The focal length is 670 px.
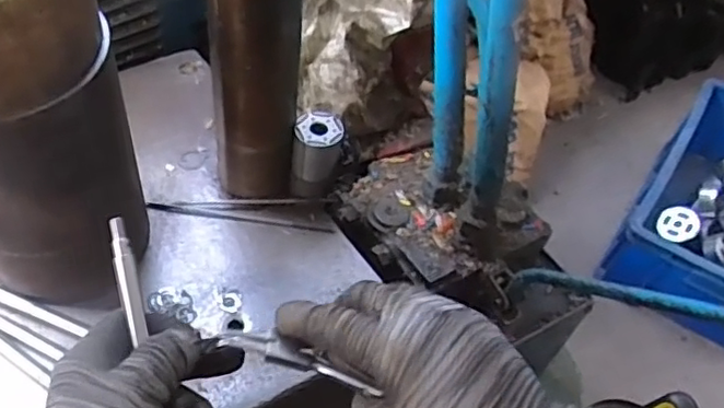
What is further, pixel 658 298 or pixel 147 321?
pixel 658 298

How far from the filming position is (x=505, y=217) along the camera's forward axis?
69.5cm

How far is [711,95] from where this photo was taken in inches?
48.81

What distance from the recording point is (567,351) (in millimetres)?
1016

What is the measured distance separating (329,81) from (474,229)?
8.58 inches

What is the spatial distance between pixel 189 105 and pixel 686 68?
119.0cm

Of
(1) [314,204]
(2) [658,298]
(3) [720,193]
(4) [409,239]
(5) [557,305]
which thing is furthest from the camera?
(3) [720,193]

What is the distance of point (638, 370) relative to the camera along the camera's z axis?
0.993 metres

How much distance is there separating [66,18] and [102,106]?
0.080 m

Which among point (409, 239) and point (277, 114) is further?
point (409, 239)

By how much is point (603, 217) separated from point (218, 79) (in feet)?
2.923

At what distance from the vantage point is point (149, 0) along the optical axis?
2.540 ft

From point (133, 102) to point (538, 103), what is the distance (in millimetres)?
705

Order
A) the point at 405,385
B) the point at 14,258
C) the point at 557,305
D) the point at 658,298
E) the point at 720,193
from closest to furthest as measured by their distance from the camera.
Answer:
the point at 405,385, the point at 14,258, the point at 658,298, the point at 557,305, the point at 720,193

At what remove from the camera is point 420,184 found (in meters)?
0.715

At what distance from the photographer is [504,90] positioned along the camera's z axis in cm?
55.7

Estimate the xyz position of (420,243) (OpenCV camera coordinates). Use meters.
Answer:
(0.052, 0.039, 0.662)

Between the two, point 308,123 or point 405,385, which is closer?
point 405,385

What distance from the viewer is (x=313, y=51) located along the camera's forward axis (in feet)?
2.412

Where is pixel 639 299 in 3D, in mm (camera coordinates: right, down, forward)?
(187, 68, 498)

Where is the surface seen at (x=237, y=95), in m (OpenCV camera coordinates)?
(-0.092, -0.078, 0.484)

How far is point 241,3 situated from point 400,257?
0.306 m

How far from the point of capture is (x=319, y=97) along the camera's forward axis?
72.1 cm
